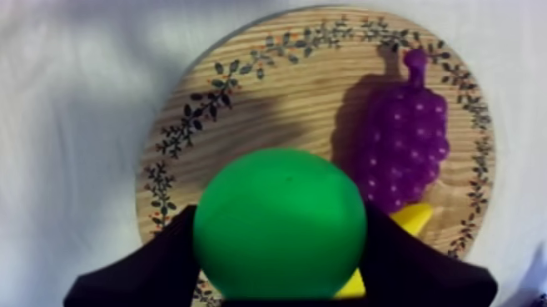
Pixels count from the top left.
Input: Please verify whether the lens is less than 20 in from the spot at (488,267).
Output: Yes.
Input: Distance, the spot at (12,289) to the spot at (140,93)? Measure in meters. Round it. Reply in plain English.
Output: The Euclidean distance from the spot at (12,289) to the spot at (140,93) measures 0.27 m.
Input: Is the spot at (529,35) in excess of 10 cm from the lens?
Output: Yes.
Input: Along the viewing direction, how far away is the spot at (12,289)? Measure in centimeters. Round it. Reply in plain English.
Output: The spot at (12,289) is at a depth of 24 cm.
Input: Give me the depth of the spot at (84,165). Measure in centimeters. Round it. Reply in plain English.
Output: From the lens, the spot at (84,165) is about 22 cm away.
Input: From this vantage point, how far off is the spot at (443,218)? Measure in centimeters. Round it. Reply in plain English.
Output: The spot at (443,218) has a depth from the camera of 28 cm.
